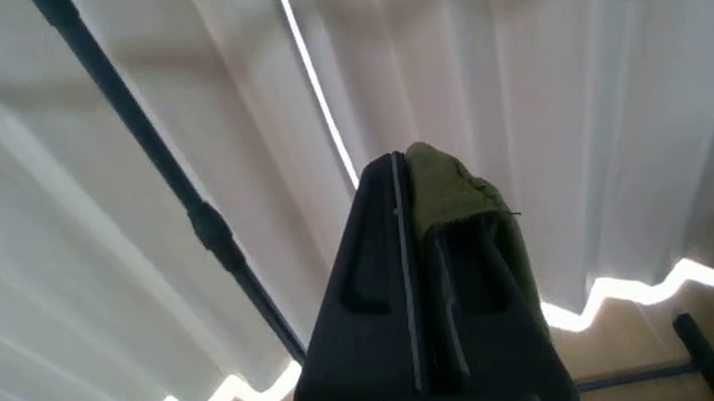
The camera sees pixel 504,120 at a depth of 0.758 m.
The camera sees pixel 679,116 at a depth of 0.753 m.
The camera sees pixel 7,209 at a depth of 0.868 m.
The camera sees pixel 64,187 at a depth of 0.831 m.
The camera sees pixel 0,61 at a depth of 0.684 m.
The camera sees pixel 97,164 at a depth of 0.801 m.
